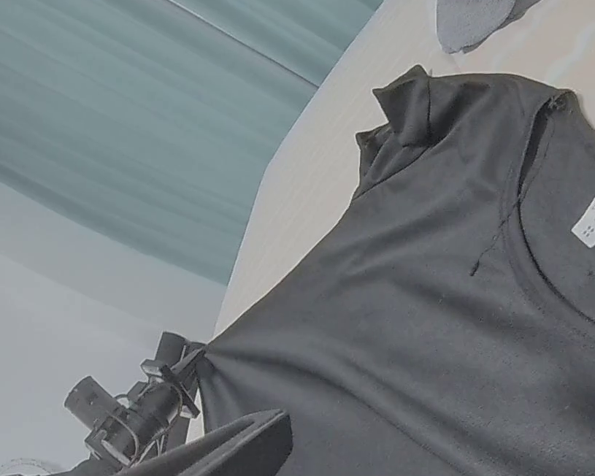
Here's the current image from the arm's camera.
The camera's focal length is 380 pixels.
the surface at (279, 137) / the surface at (591, 82) distance: 6.0 feet.
the surface at (221, 100) camera depth: 6.0 feet.
far object the surface at (591, 82) vs the surface at (369, 63): The surface at (369, 63).
